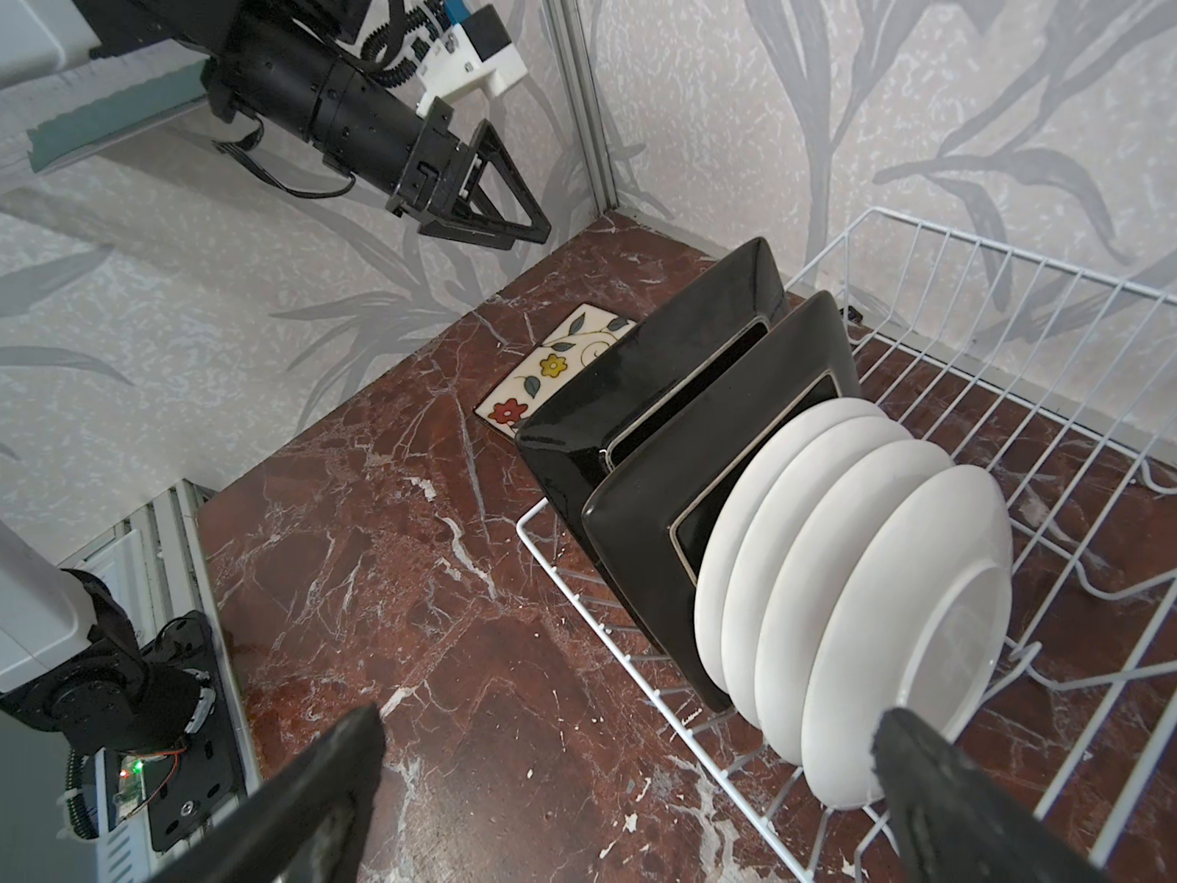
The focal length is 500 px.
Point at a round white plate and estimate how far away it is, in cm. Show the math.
Position in the image: (912, 642)
Edges: (839, 808), (986, 471)
Span in the image = √((986 − 839)² + (808 − 471)²) = 368 px
Actual span ≈ 19.0 cm
Distance = focal length × actual span ÷ span in the image = 500 × 19.0 ÷ 368 = 25.8 cm
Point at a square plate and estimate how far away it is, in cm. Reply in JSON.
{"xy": [652, 510], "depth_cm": 25.8}
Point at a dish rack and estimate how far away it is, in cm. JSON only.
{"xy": [1089, 366], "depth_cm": 44.8}
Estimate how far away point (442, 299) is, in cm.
76.9
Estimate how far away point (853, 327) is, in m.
0.565
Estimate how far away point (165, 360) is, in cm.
58.6
